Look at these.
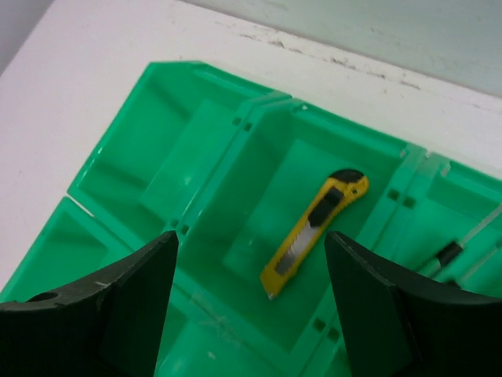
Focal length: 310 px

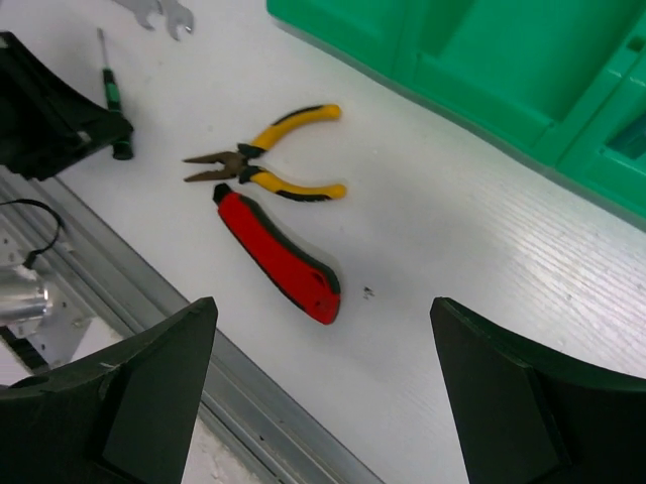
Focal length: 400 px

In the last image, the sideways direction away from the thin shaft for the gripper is right.
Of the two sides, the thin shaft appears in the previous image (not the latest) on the right.
